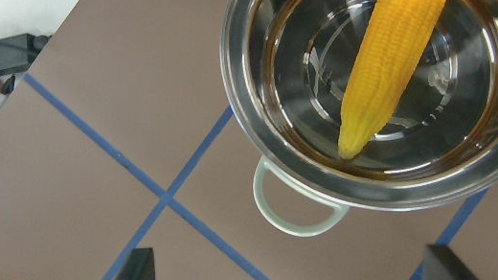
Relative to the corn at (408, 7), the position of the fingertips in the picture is lower.
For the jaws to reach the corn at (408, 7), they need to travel 11 cm to the right, 11 cm up and 21 cm forward.
